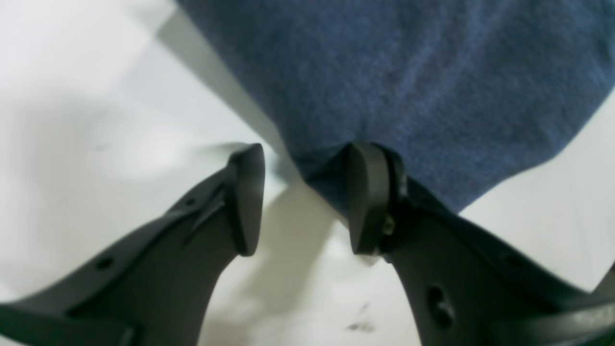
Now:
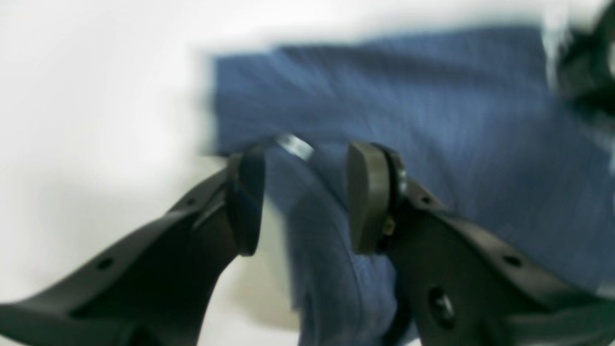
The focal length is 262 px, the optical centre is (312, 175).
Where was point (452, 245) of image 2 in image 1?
on the gripper
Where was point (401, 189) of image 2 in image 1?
on the gripper
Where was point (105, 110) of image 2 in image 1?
out of view
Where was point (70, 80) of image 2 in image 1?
out of view
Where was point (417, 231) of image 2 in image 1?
on the gripper
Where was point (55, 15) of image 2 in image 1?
out of view
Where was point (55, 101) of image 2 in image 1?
out of view
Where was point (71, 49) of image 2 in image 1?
out of view
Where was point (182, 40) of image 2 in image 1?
out of view
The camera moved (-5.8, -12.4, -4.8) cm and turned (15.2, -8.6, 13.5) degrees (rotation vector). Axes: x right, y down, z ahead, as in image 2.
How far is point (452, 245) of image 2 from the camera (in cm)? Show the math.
Same point in image 1: it moves with the camera, so can't triangulate
Depth ~ 6.5 cm
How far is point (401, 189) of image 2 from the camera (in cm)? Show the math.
Same point in image 1: it moves with the camera, so can't triangulate
Depth ~ 8.2 cm
